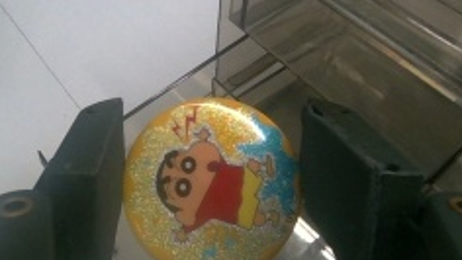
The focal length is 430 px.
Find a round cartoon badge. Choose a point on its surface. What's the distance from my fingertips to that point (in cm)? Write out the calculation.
Where the fingertips would meet: at (209, 133), depth ≈ 11.2 cm
Round cartoon badge: at (212, 192), depth ≈ 8.5 cm
Forward = object depth - fingertip depth = 8.5 - 11.2 = -2.7 cm
Right of the fingertips ≈ -0.1 cm
Down from the fingertips ≈ 1.0 cm
Total distance = √(forward² + right² + down²) = √((-2.7)² + (-0.1)² + 1.0²) = 2.9 cm
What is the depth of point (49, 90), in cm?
22.5
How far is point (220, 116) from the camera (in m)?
0.09
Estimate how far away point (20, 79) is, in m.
0.23
